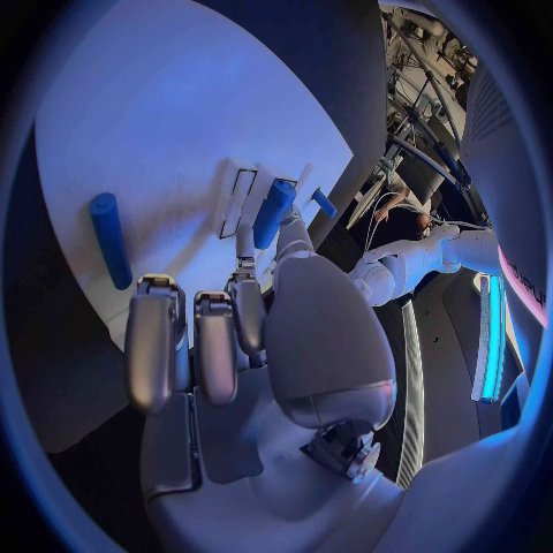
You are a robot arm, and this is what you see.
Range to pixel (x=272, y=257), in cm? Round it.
30 cm
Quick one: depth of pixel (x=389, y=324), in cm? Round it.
170 cm
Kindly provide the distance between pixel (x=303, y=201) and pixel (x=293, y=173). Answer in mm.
61 mm
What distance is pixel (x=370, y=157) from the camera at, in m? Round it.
0.36 m
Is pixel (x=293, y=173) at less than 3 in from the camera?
No
